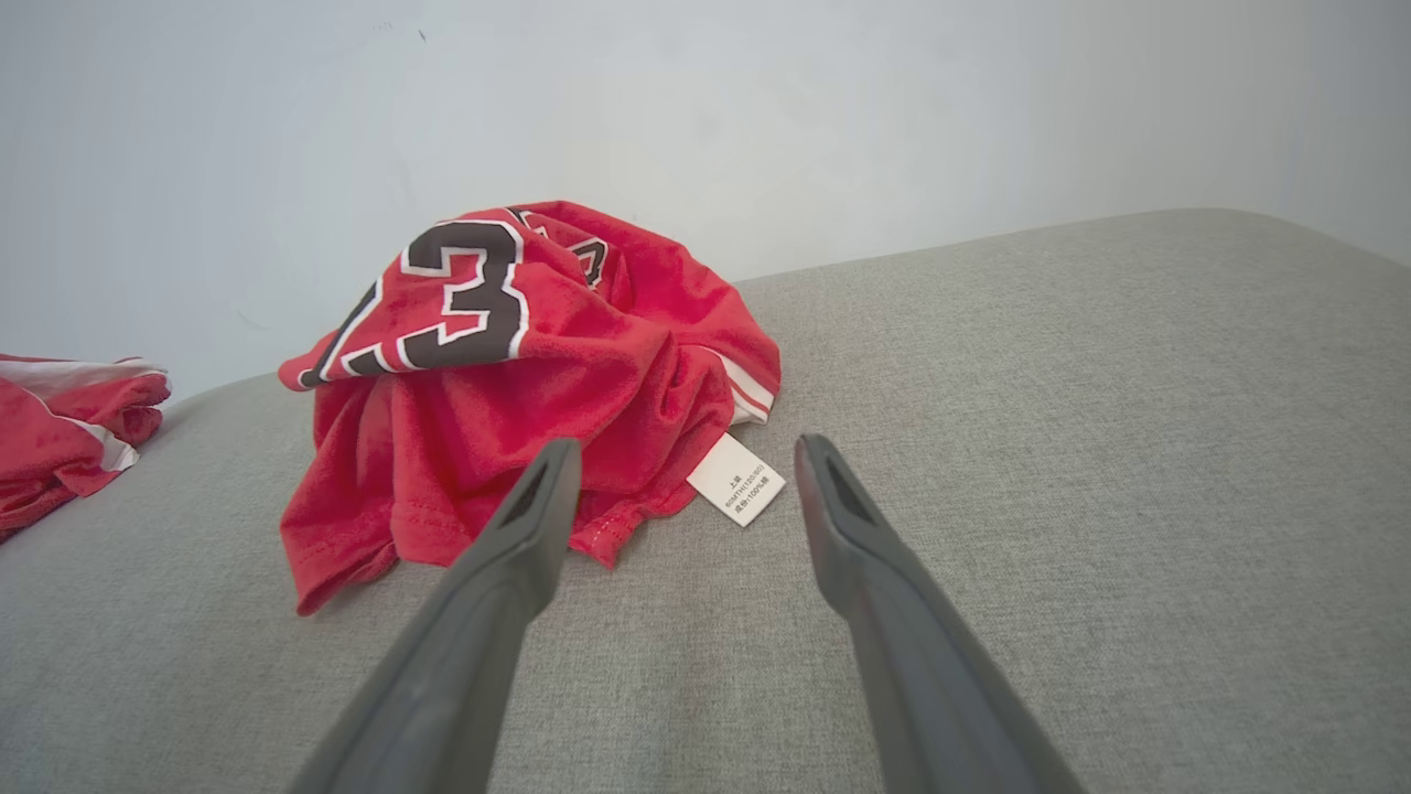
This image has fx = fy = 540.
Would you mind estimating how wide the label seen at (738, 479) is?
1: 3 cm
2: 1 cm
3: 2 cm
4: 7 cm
1
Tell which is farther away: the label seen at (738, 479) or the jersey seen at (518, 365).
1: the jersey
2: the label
2
